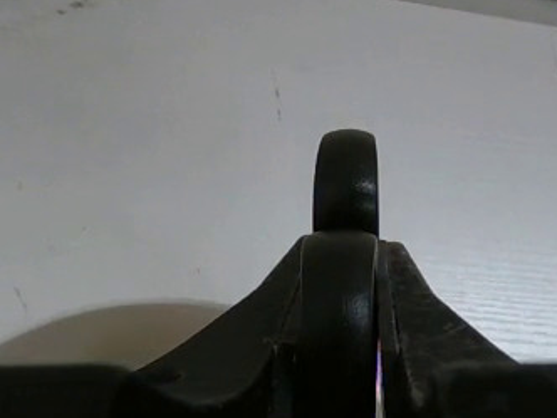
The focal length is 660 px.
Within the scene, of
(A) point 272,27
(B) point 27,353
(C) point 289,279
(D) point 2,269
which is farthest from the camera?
(A) point 272,27

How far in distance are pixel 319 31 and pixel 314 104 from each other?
0.040 m

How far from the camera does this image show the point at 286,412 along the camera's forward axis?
0.086 meters

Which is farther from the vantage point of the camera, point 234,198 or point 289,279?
point 234,198

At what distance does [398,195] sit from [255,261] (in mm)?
70

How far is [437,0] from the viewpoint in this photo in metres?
0.329

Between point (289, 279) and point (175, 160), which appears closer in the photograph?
point (289, 279)

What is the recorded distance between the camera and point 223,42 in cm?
30.7

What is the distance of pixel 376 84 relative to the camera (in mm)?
309

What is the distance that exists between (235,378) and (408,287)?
0.043 metres

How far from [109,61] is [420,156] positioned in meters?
0.145

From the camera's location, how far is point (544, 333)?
279 millimetres

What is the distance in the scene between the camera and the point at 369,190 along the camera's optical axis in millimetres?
114

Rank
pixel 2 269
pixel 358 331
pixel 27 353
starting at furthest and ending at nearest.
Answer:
pixel 2 269, pixel 27 353, pixel 358 331

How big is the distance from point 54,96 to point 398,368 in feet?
0.817

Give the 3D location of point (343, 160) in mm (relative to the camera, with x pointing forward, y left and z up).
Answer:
(114, -11, 9)

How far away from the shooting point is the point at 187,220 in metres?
0.280

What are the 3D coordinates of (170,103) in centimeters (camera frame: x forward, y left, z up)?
(29.5, 4.6, 4.6)

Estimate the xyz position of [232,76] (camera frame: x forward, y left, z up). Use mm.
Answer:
(303, 20, 60)

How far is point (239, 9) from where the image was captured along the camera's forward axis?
31.4cm

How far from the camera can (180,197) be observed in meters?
0.283

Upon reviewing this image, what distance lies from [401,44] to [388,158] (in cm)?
6.3

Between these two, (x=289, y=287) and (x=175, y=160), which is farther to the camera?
(x=175, y=160)
